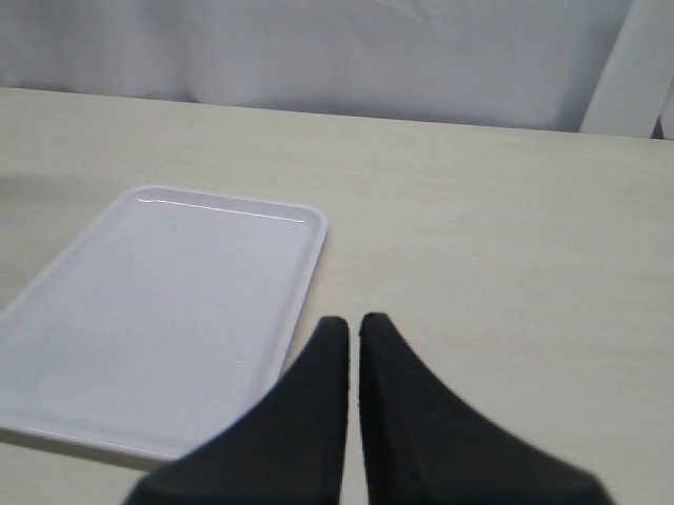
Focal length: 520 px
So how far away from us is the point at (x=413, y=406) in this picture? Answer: 0.076 m
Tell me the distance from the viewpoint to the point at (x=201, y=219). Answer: 0.474 m
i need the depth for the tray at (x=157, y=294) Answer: 0.394 m
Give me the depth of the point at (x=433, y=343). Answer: 0.370 m
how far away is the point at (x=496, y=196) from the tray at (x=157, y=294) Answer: 0.349 m
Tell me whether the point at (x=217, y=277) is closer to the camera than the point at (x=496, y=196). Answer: yep
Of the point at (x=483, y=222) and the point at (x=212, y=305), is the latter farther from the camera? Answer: nope
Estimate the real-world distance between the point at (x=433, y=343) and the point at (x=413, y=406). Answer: 0.304 m
